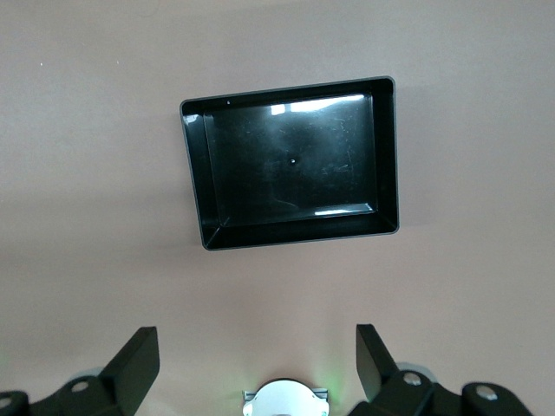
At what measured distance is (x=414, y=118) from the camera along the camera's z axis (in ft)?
1.906

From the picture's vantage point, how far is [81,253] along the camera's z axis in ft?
2.192

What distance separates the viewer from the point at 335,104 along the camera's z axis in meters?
0.581

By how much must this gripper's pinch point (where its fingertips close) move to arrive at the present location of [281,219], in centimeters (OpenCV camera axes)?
(1.4, -4.0, 47.3)

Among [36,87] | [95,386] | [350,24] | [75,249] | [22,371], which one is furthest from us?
[22,371]

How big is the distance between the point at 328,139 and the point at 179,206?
304 mm

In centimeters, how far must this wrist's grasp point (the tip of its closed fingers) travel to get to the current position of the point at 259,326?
55.8

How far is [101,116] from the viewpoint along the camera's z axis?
0.603 meters

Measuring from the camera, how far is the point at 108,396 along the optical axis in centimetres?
10.4

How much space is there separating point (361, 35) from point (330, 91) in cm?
11.0

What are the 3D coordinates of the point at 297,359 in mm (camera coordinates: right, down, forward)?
(36, 317, 705)

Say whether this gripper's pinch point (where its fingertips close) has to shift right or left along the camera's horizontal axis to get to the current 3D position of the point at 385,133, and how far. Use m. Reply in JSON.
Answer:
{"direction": "right", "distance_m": 0.182}

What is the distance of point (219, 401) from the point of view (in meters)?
0.741

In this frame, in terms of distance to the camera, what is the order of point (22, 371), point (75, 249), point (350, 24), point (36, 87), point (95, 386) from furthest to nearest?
point (22, 371)
point (75, 249)
point (36, 87)
point (350, 24)
point (95, 386)

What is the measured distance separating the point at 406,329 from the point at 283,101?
508 millimetres

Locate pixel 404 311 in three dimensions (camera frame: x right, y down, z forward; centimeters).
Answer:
(25.0, 20.5, 66.8)

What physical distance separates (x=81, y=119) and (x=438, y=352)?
2.723 ft

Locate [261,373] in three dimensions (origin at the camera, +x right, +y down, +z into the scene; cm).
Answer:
(-3.9, 35.2, 71.8)

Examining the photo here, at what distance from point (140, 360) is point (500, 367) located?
80.2cm

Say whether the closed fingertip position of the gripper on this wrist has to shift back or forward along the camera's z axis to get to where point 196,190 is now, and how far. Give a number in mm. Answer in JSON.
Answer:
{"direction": "forward", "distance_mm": 378}

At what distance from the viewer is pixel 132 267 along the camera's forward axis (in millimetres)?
671

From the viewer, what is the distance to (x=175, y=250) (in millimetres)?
660

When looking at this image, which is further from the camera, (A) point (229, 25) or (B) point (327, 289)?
(B) point (327, 289)

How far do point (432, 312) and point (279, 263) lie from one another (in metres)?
0.320

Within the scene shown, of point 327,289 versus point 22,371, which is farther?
point 22,371

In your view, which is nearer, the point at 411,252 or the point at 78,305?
the point at 411,252

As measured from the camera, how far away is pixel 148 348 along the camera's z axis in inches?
5.50
